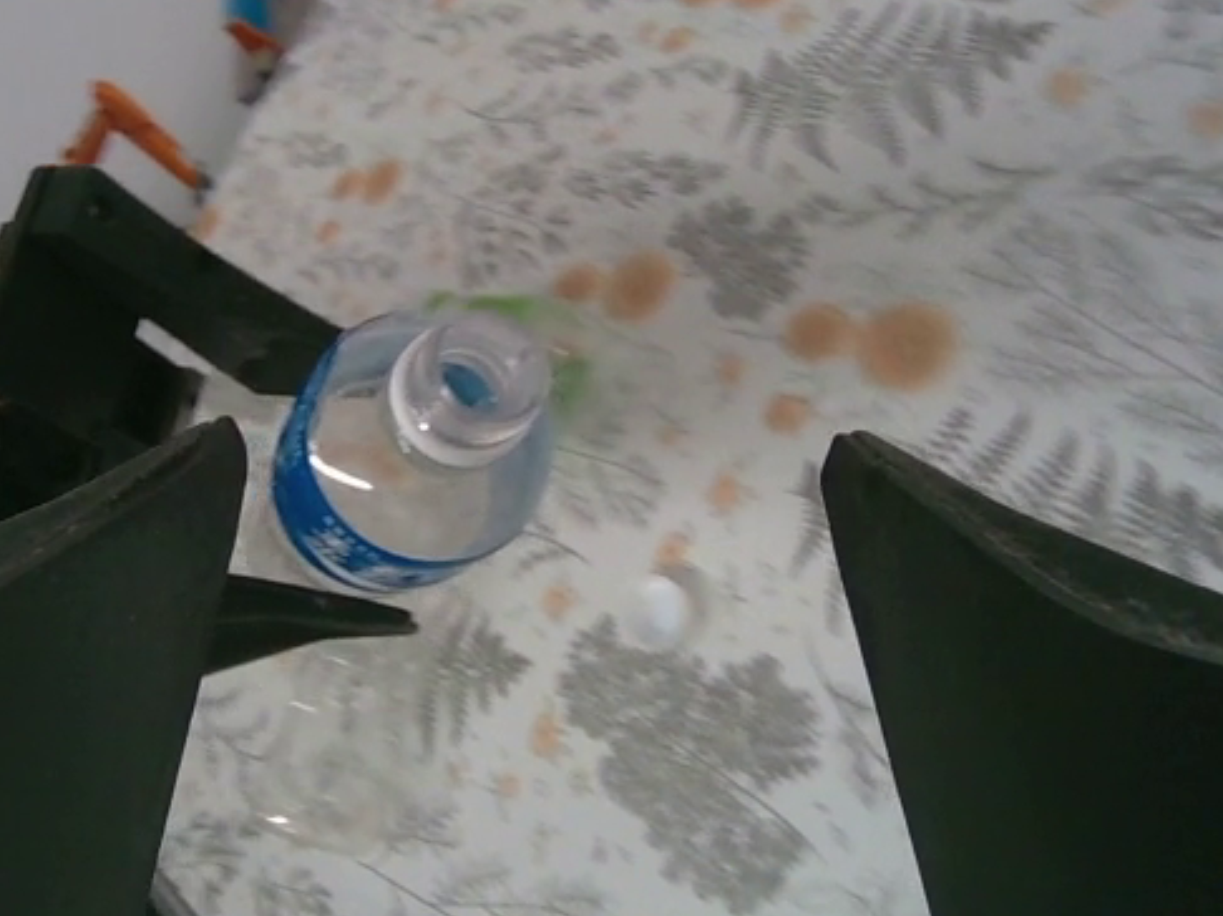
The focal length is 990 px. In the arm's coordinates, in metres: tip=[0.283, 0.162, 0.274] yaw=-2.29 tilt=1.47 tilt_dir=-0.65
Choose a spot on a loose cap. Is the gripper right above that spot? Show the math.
Loose cap: pixel (663, 605)
Spot straight below the gripper: (993, 734)
Offset right in the picture ≈ -0.120 m
Offset up in the picture ≈ 0.066 m
Picture right, in the arm's axes = (cos(yaw), sin(yaw)) = (cos(-2.29), sin(-2.29)) = (-0.659, -0.752)
Picture up, in the arm's axes = (-sin(yaw), cos(yaw)) = (0.752, -0.659)
Move = offset right × picture right + offset up × picture up = -0.120 × (-0.659, -0.752) + 0.066 × (0.752, -0.659) = (0.129, 0.047) m
Target = tip + move = (0.283, 0.162) + (0.129, 0.047) = (0.412, 0.209) m
Length of the move = √(0.129² + 0.047²) = 0.137 m
Lined up (within 0.02 m)? 0.137 ≥ 0.02, so no
